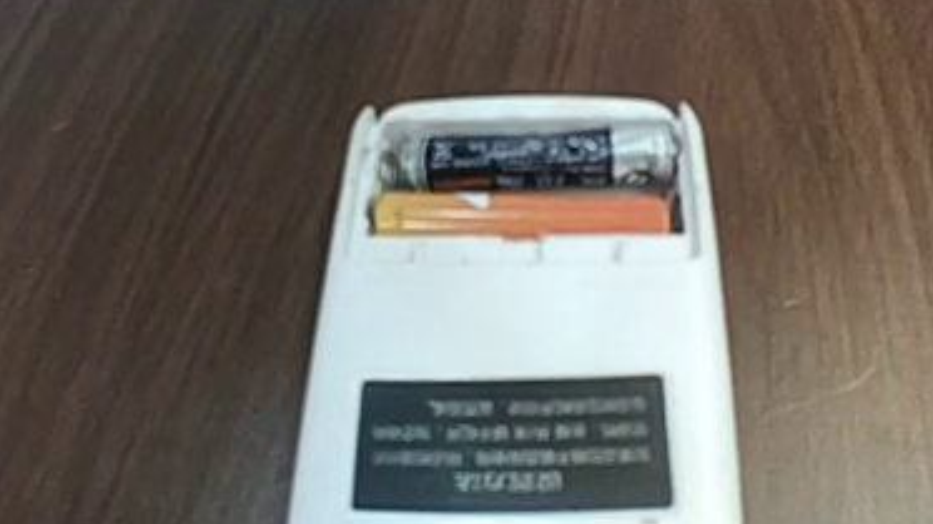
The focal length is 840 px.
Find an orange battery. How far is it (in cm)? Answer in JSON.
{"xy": [405, 214], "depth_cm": 11.8}
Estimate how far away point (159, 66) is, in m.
0.168
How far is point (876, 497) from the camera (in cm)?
10.4
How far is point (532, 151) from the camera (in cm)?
12.6
